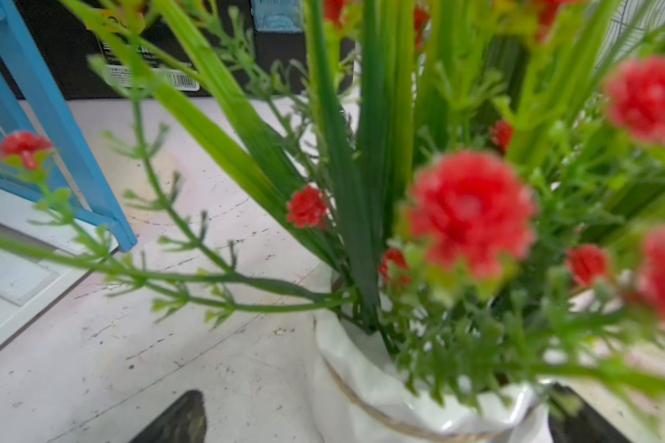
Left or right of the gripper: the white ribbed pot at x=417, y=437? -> The answer is right.
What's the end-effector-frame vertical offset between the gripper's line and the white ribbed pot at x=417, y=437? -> I'd say 0.3 inches down.
